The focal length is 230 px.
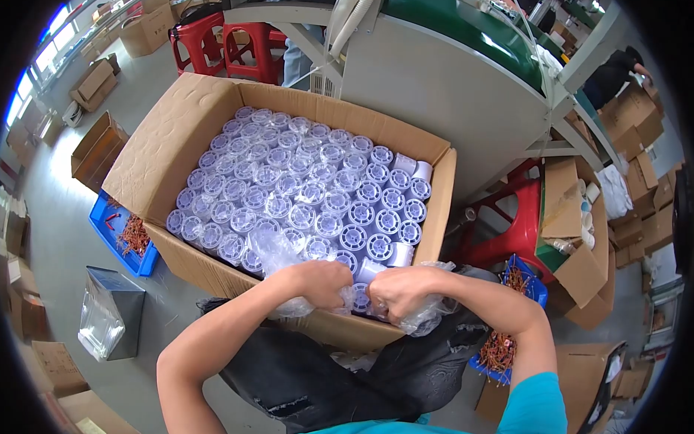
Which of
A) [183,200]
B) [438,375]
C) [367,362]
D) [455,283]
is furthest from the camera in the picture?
[367,362]

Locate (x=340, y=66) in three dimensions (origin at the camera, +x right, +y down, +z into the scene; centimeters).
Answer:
(-1.4, -33.7, 43.3)

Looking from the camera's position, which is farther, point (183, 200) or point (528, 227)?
point (528, 227)

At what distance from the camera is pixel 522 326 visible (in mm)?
260

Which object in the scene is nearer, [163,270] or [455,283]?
[455,283]

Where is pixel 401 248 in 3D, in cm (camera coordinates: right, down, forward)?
(11.7, 6.8, 47.6)

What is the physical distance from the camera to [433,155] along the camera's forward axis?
0.53 metres

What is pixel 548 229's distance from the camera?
36.8 cm

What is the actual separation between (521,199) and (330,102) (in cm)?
62.4

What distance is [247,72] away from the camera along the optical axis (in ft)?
3.00

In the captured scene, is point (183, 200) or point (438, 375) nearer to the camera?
point (438, 375)

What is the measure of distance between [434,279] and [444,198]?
208 mm

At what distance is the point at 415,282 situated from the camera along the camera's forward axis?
30.2 centimetres

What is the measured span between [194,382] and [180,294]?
2.230 ft

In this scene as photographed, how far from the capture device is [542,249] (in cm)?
41.2

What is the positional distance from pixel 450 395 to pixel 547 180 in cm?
59.4

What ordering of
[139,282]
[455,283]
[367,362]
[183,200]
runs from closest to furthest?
1. [455,283]
2. [183,200]
3. [367,362]
4. [139,282]

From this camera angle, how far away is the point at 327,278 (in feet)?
1.01

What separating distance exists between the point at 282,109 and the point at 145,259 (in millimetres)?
753

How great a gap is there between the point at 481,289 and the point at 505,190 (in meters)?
0.70

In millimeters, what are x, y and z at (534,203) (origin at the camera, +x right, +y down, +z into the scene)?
(550, -44, 503)

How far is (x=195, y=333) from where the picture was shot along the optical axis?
0.664ft

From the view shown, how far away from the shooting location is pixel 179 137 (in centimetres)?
39.0
